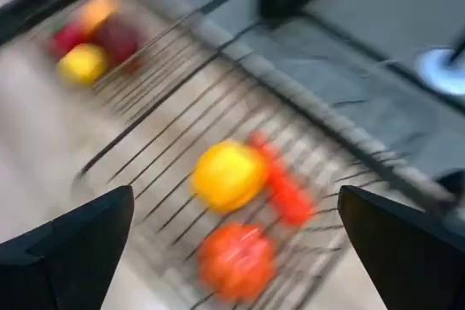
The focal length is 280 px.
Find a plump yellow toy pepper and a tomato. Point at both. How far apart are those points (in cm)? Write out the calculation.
Plump yellow toy pepper: at (83, 65), depth ≈ 43.5 cm
Tomato: at (236, 252), depth ≈ 28.7 cm
Gap across the image ≈ 33.0 cm
Depth gap = 43.5 - 28.7 = 14.8 cm
Distance = √(gap across the image² + depth gap²) = √(33.0² + 14.8²) = 36.2 cm
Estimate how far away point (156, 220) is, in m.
0.366
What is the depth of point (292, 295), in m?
0.319
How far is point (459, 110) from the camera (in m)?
1.338
